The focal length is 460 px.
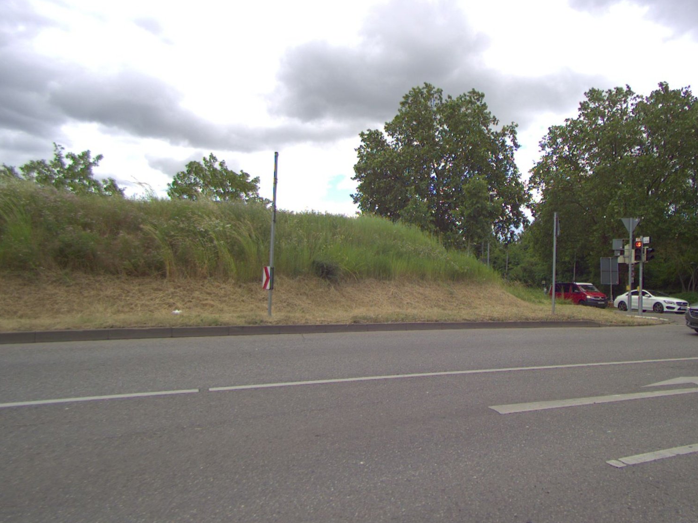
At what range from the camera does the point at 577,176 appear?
4541 centimetres

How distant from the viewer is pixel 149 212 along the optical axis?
1345 centimetres

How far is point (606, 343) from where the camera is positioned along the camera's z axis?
29.4ft

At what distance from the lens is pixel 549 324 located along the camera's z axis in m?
12.0

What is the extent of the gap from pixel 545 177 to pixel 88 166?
118 feet

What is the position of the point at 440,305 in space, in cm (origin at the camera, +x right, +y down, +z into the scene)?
(272, 126, 1338)

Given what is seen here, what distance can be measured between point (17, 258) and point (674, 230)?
1976 inches

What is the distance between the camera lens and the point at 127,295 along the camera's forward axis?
424 inches

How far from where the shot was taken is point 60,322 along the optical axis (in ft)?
26.7

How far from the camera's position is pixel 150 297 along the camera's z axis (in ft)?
36.0

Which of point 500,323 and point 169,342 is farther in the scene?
point 500,323

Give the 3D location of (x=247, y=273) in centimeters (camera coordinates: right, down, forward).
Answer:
(-279, 32, 1297)

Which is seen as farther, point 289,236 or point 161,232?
point 289,236

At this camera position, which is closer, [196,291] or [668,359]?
[668,359]

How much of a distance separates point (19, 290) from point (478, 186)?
16.7 metres

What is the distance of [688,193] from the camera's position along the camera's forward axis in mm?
37490

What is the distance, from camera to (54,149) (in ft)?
96.6

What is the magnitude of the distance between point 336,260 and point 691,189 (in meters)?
40.7

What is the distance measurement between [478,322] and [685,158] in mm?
35487

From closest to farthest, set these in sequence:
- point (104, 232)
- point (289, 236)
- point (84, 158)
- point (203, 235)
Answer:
point (104, 232) → point (203, 235) → point (289, 236) → point (84, 158)

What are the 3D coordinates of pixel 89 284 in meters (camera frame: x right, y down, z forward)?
(-5.79, 0.49, 10.75)

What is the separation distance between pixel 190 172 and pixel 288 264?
22.8 metres

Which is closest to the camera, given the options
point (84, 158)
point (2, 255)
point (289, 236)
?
point (2, 255)
